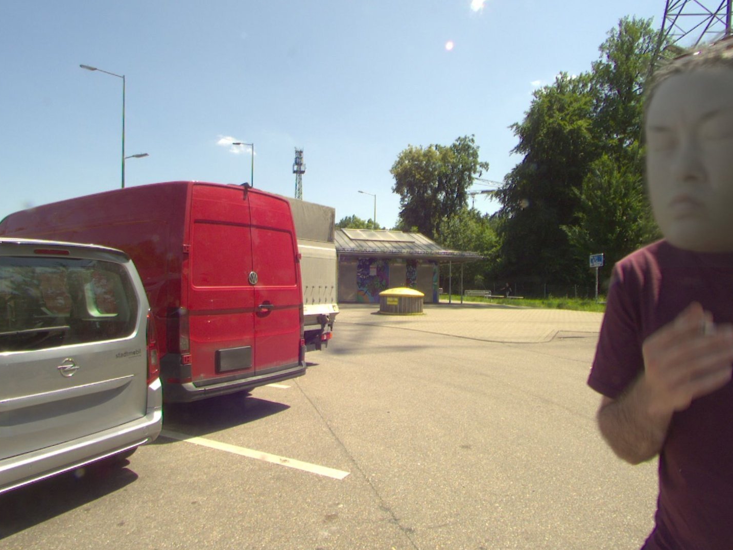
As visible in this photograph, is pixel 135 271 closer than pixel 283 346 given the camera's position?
Yes

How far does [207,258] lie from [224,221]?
0.45 meters

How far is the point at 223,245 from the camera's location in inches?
204

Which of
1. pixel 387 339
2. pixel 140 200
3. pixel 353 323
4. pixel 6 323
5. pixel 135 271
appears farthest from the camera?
pixel 353 323

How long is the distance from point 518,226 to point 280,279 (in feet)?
159

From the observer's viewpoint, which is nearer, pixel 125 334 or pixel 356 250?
pixel 125 334

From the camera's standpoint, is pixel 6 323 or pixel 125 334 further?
pixel 125 334

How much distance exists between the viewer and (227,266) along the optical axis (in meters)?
5.19

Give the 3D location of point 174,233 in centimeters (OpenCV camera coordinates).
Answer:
(-191, -39, 488)

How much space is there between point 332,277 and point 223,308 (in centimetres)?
444

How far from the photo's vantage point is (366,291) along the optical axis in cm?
2958

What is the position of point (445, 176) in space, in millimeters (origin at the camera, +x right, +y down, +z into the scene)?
(9783, -11820, 63473)

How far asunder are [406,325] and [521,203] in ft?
122

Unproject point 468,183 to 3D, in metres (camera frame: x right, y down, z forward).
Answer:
(12.70, -11.01, 63.95)

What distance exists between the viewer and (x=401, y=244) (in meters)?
30.5

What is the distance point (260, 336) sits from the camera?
5506 mm

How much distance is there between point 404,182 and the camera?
68334 millimetres

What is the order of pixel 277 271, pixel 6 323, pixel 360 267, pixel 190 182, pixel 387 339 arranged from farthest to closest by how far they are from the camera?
pixel 360 267
pixel 387 339
pixel 277 271
pixel 190 182
pixel 6 323

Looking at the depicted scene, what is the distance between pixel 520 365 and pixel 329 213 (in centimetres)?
449

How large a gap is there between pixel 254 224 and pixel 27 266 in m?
2.66

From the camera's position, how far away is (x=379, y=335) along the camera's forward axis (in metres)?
14.8

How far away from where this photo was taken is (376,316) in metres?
20.6

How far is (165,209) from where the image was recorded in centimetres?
501
